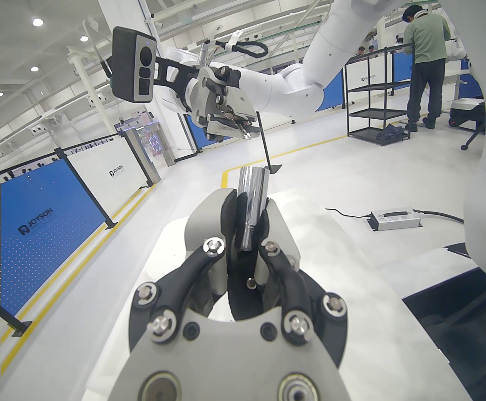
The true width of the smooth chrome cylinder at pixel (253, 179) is 1.6 cm.
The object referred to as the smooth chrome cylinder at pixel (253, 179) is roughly 5.0 cm long.
